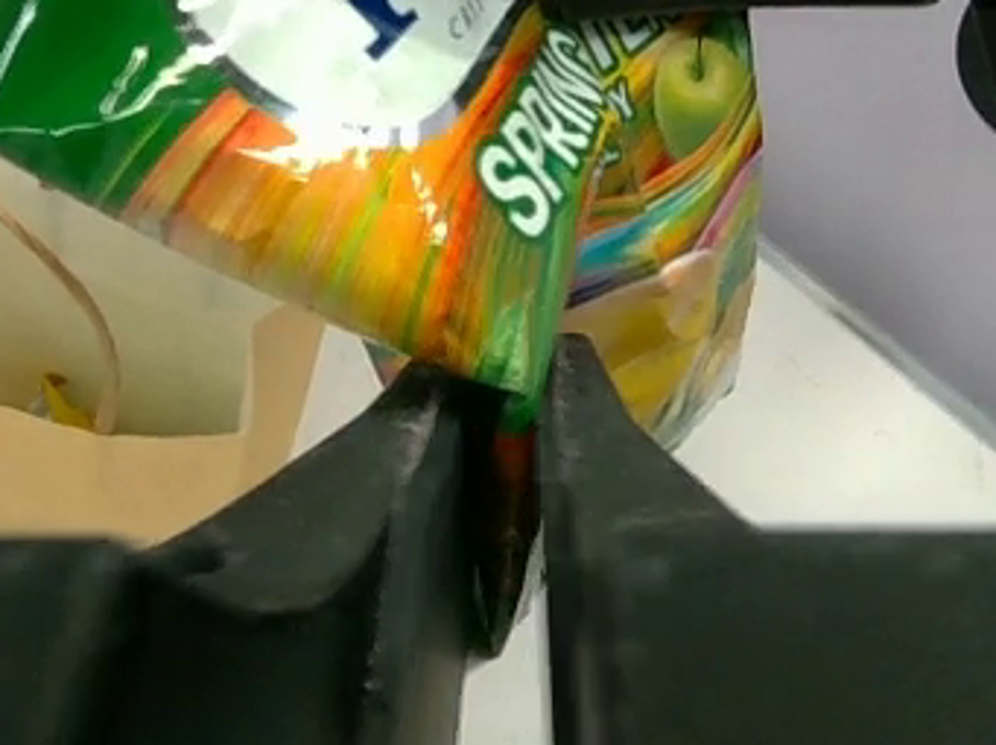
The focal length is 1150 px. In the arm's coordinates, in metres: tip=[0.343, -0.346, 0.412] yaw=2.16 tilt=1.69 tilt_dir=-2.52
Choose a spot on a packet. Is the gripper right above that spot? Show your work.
Packet: pixel (240, 13)
Spot straight below the gripper: (512, 356)
Error right in the picture ≈ -0.040 m
Error up in the picture ≈ 0.001 m
Picture right, in the arm's axes = (cos(yaw), sin(yaw)) = (cos(2.16), sin(2.16)) = (-0.556, 0.831)
Picture up, in the arm's axes = (-sin(yaw), cos(yaw)) = (-0.831, -0.556)
Move = error right × picture right + error up × picture up = -0.040 × (-0.556, 0.831) + 0.001 × (-0.831, -0.556) = (0.021, -0.034) m
New position = tip + move = (0.343, -0.346) + (0.021, -0.034) = (0.364, -0.380) m
Length of the move = √(0.021² + (-0.034)²) = 0.040 m
Lined up (within 0.02 m)? 0.040 ≥ 0.02, so no
